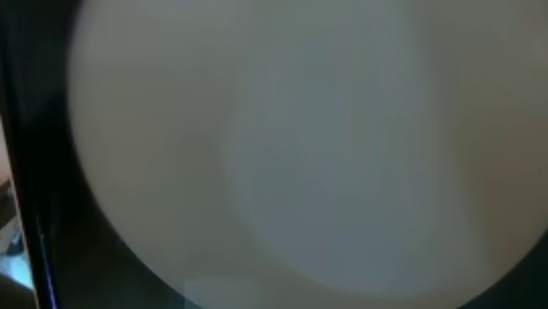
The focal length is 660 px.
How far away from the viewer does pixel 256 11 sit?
7.1 cm

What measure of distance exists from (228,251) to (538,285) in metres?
0.04

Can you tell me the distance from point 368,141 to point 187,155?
2.0 cm

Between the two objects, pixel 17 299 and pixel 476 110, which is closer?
pixel 476 110

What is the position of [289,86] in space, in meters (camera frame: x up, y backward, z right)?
(0.007, -0.073, 0.002)

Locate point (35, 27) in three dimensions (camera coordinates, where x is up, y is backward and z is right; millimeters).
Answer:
(13, -73, -25)

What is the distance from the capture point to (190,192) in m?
0.08

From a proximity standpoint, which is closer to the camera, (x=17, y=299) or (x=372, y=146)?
(x=372, y=146)

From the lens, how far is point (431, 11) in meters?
0.07

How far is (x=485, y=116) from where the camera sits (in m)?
0.07

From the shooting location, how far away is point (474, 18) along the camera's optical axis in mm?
68

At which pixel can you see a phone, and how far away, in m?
(332, 226), 0.077 m

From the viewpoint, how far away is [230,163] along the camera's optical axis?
76 millimetres

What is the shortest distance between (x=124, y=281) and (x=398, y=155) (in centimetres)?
3.7

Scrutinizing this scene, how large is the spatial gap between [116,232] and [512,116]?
0.156 feet

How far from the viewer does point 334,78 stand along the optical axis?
0.07m

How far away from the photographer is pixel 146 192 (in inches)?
3.07

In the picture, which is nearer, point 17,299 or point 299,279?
point 299,279
